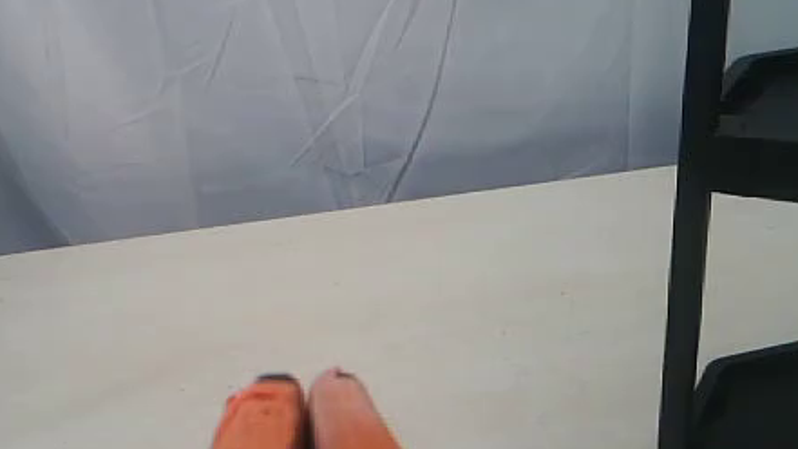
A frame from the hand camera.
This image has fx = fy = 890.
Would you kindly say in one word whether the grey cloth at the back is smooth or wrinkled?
Wrinkled
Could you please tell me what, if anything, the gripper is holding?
The gripper is not holding anything.
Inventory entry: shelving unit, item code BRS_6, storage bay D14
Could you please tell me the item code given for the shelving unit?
BRS_6
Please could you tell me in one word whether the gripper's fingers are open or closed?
Closed
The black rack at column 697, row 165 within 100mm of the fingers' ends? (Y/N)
N
